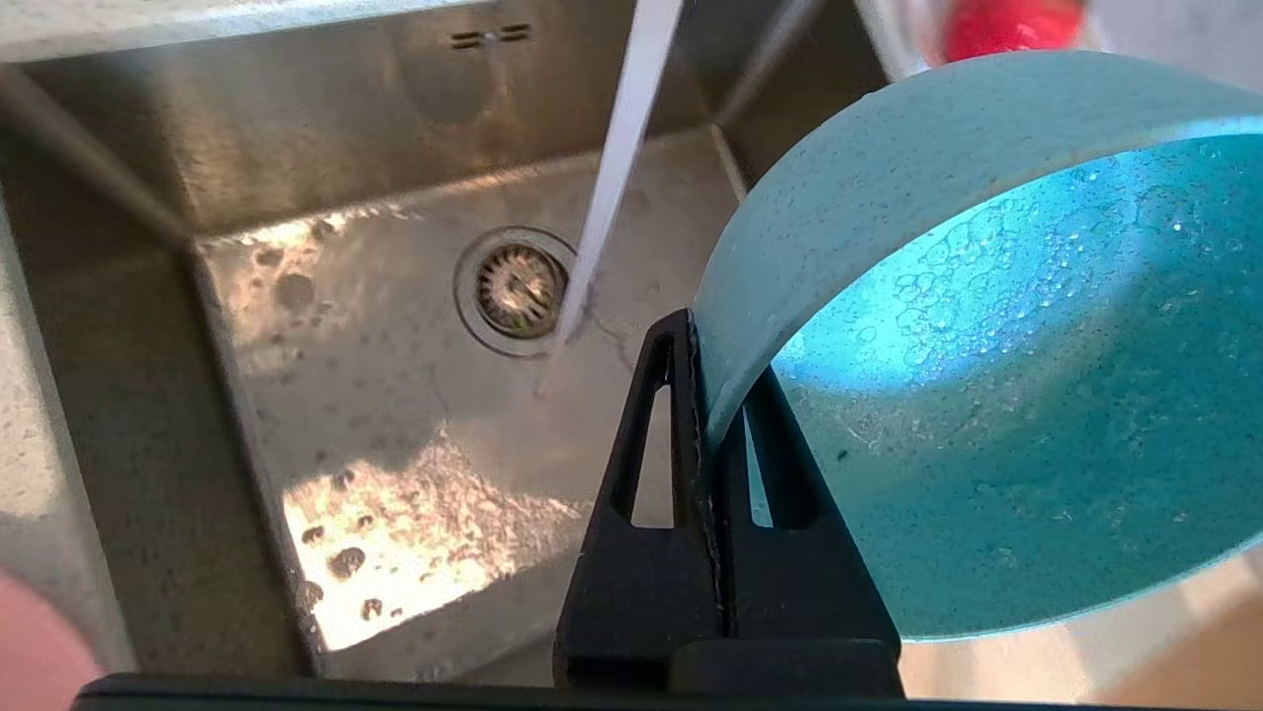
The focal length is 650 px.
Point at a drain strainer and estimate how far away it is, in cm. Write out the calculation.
Position in the image: (515, 263)
Edges: (492, 349), (525, 227)
Size in pixels = sqrt((525 - 492)**2 + (349 - 227)**2) = 126 px
Actual size ~ 11.1 cm
Depth = focal length * actual size / size in pixels = 650 * 11.1 / 126 = 57.3 cm
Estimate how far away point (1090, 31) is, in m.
0.407
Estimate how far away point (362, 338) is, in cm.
50.9
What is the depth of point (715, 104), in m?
0.569
